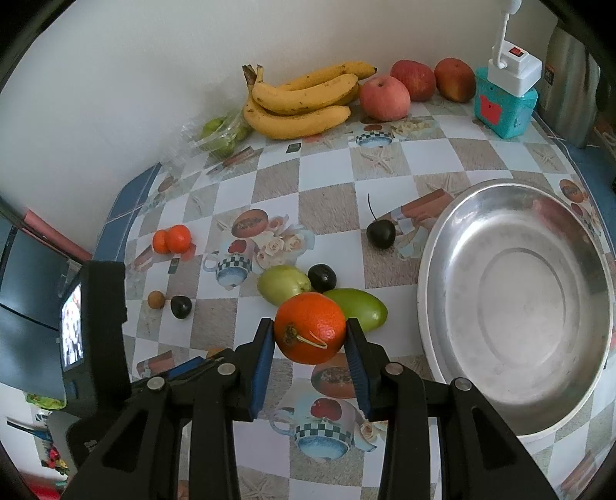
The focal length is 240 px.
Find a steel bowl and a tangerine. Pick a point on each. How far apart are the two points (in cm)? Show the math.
Steel bowl: pixel (480, 284), depth ≈ 16.7 cm
Tangerine: pixel (308, 323), depth ≈ 10.3 cm
Difference in the image plane ≈ 15.1 cm
Depth difference = 16.7 − 10.3 = 6.4 cm
Total distance = √(difference in the image plane² + depth difference²) = √(15.1² + 6.4²) = 16.4 cm
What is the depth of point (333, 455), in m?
0.15
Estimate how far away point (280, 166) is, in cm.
29.9
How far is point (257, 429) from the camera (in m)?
0.18
